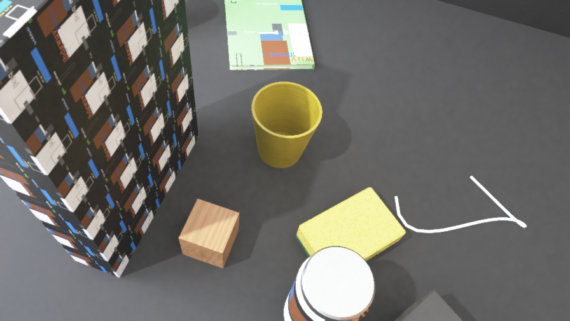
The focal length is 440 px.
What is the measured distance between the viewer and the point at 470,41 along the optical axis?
72.8 centimetres

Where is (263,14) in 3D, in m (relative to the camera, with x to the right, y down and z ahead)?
(-0.035, -0.230, 0.693)

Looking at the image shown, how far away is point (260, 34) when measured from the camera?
0.67 metres

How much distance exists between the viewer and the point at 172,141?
0.48 metres

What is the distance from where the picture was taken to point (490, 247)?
0.53 metres

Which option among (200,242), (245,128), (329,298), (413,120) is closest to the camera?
(329,298)

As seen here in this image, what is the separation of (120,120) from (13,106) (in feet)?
0.39

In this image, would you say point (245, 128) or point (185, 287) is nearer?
point (185, 287)

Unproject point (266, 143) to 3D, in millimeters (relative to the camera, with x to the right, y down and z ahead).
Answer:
(-22, -20, 510)

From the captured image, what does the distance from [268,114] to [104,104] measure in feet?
0.85

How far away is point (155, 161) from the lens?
0.45 metres

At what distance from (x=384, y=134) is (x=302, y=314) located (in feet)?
1.01

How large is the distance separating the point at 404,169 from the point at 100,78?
0.40 m

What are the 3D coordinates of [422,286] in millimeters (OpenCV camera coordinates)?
(156, 143, 497)

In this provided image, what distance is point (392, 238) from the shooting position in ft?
1.61

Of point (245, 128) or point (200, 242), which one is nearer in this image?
point (200, 242)

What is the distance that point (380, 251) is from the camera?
0.50 metres

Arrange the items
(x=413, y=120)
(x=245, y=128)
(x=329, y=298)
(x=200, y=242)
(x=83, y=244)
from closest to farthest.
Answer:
(x=329, y=298) → (x=83, y=244) → (x=200, y=242) → (x=245, y=128) → (x=413, y=120)

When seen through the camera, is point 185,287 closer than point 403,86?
Yes

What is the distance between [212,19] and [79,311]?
45.6cm

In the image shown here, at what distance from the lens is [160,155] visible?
0.46m

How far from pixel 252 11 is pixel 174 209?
35.3 cm

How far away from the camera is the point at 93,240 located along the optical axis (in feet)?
1.23
